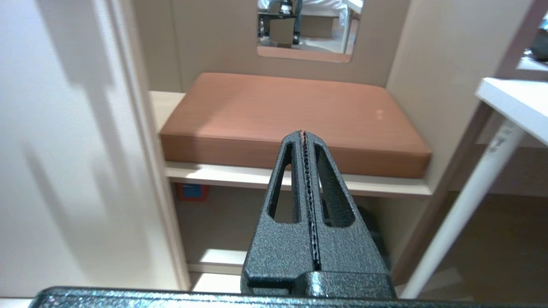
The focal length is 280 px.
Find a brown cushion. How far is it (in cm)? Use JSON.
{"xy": [296, 115], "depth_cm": 76.7}
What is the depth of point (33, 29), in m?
0.397
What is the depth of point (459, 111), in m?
0.594
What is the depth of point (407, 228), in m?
0.779
